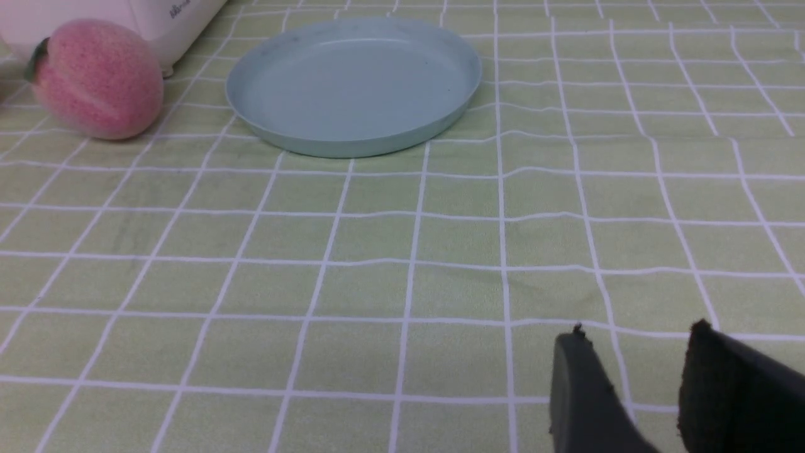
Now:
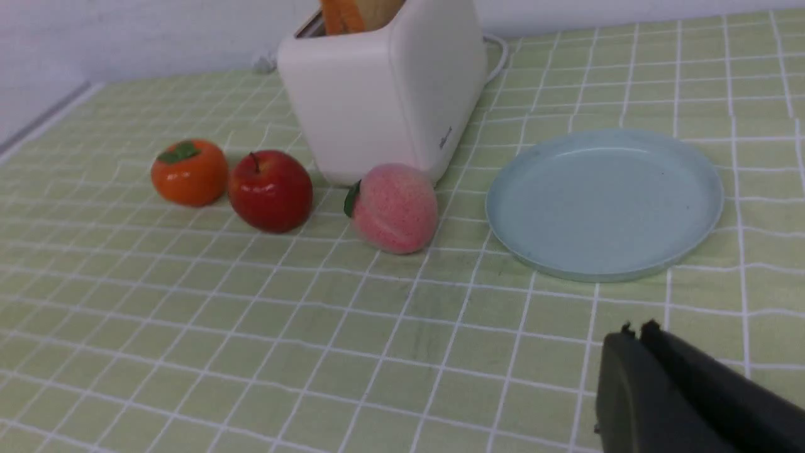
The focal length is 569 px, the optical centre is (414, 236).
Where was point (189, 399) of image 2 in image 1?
out of view
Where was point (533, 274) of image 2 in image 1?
[281, 154]
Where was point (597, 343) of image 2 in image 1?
[348, 215]
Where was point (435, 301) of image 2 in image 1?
[153, 188]
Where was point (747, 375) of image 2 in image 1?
[501, 228]
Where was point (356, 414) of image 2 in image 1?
[19, 321]
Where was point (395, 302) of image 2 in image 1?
[99, 193]
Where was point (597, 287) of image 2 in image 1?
[352, 162]
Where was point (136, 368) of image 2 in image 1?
out of view
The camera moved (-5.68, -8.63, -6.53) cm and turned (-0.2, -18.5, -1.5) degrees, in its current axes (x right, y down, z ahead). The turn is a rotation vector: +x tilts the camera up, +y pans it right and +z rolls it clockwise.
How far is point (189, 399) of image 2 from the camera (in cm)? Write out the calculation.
In image 1: out of view, so can't triangulate
Depth ≈ 44.3 cm
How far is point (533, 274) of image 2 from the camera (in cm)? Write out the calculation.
In image 1: (281, 154)
Lens distortion: small
Corrected for the turn = (281, 154) rotated by (0.2, 18.5, 1.5) degrees = (469, 153)
Shift in y = 153 − 274 = -121 px
Pixels from centre = 153 − 236 = -83 px
Depth = (focal length × move down − pixels from centre × move ahead) ÷ shift = (569 × (-8.63) − (-83) × (-6.53)) ÷ (-121) = (-4910.47 − 541.99) ÷ (-121) = -5452.46 ÷ (-121) = 45.1 cm
